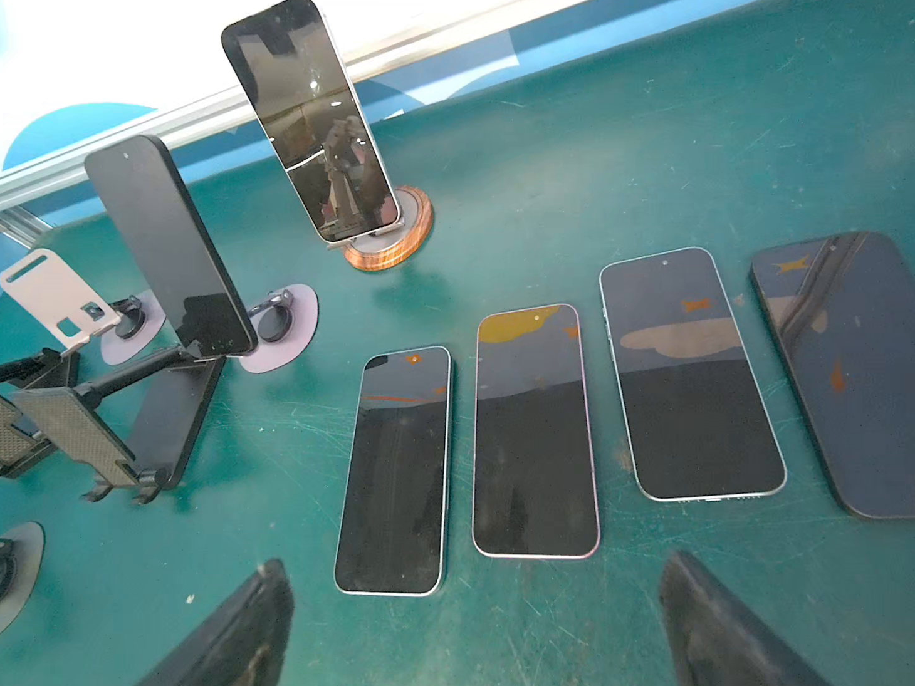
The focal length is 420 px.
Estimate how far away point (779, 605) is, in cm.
19.1
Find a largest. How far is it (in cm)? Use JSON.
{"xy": [890, 376], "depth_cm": 21.5}
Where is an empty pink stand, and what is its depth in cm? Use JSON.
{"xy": [51, 298], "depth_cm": 38.5}
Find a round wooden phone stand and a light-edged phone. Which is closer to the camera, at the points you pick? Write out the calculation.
Round wooden phone stand: pixel (392, 244), depth: about 37.0 cm
Light-edged phone: pixel (318, 123), depth: about 29.5 cm
Compare the depths: 29.5 < 37.0
Closer: light-edged phone
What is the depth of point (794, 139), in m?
0.304
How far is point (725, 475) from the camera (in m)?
0.218
